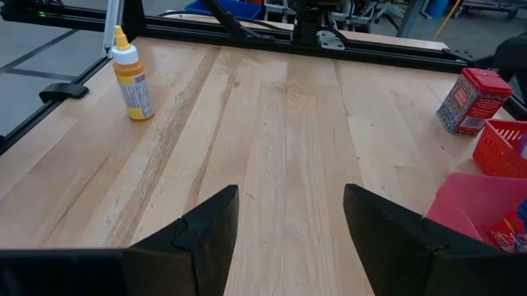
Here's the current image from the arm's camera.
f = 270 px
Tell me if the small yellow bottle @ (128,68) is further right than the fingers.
no
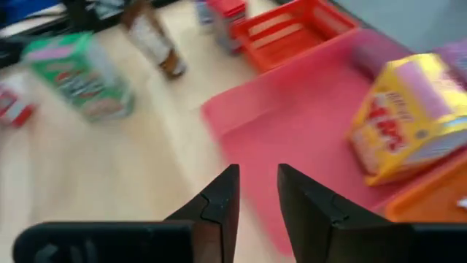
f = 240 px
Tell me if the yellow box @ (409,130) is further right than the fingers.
yes
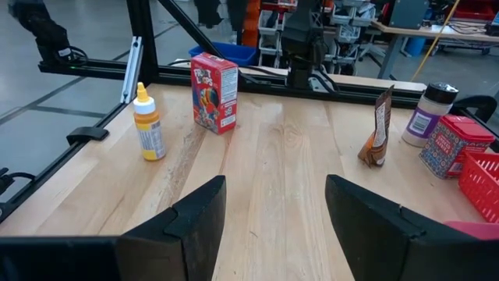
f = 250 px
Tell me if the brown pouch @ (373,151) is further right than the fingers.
yes
